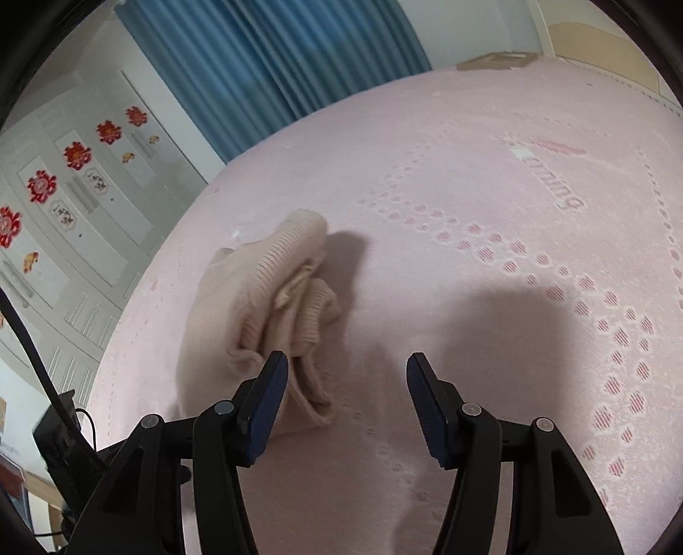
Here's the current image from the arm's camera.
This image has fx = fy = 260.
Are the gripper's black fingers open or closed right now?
They are open

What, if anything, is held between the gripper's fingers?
Nothing

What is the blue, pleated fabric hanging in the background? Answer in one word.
Curtain

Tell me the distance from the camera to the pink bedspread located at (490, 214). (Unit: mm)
Depth: 253 millimeters.

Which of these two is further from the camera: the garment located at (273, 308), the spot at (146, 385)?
the spot at (146, 385)

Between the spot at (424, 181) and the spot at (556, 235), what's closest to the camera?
Going with the spot at (556, 235).

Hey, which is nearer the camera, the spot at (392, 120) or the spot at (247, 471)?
The spot at (247, 471), by the look of it.

